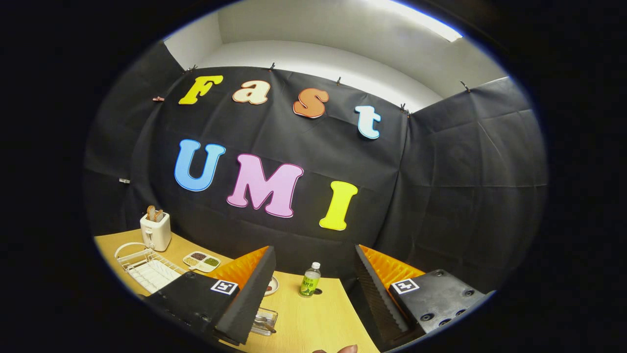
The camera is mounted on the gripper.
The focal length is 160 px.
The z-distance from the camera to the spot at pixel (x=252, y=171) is 76 centimeters.
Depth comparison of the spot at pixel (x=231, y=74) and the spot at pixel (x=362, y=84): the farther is the spot at pixel (x=362, y=84).
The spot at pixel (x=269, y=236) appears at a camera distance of 75 centimeters.
